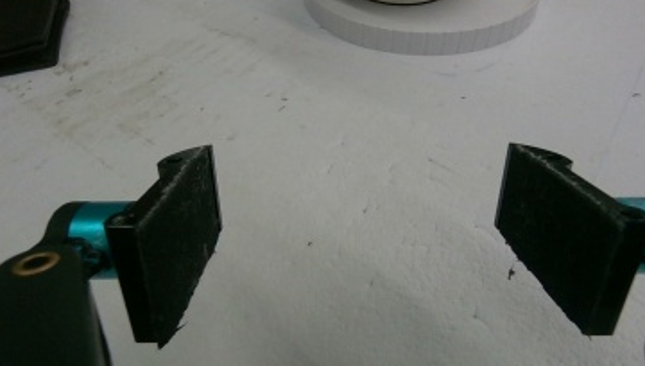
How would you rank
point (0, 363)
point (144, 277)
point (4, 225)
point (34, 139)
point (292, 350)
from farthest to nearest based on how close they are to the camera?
point (34, 139) > point (4, 225) > point (292, 350) > point (144, 277) > point (0, 363)

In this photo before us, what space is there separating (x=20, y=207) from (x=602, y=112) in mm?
286

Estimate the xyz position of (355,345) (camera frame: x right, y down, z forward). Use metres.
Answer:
(0.011, 0.054, 0.129)

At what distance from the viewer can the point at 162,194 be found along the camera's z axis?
80mm

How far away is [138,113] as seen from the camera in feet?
0.703

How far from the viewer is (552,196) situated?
8.6 cm

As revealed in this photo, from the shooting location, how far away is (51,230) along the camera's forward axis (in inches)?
3.06

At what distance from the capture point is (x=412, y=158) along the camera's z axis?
18.3cm

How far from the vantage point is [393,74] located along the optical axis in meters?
0.228

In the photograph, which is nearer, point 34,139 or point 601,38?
point 34,139

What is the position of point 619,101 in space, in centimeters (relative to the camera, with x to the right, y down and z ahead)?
(15.7, -4.3, 20.4)

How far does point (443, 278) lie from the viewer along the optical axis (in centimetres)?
14.3

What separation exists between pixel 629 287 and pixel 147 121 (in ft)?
0.696

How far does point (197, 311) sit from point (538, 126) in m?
0.179

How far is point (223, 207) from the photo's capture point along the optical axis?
0.557 ft

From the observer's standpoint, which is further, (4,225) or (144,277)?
(4,225)

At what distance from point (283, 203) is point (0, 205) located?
5.08 inches

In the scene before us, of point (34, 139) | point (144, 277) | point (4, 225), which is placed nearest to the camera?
point (144, 277)

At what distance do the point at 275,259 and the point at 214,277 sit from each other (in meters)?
0.024

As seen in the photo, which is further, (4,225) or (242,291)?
(4,225)

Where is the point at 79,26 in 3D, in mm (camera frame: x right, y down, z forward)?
(-176, -113, 284)

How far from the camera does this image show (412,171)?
17.8 centimetres

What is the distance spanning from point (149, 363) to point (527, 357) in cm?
12.4
